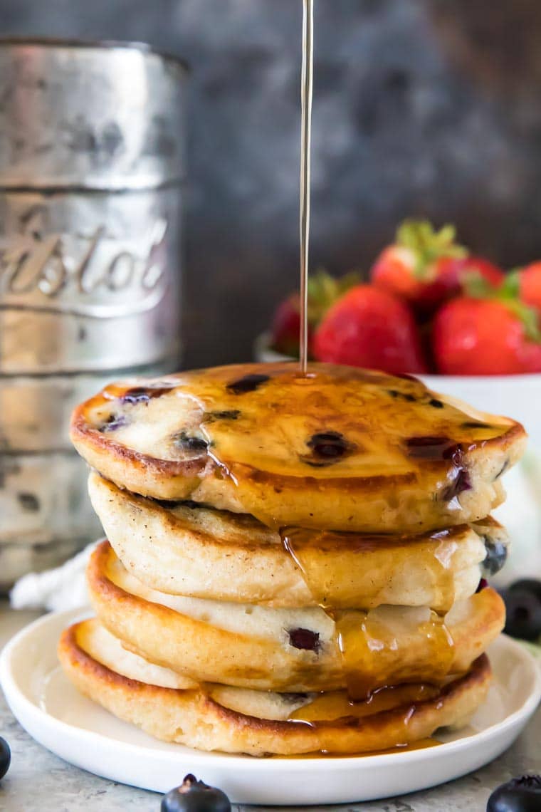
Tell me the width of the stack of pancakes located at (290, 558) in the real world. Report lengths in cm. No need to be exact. 10
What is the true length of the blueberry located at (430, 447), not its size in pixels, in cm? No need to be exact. 1
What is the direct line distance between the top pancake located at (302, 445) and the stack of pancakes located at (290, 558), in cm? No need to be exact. 3
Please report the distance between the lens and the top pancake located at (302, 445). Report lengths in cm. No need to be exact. 37
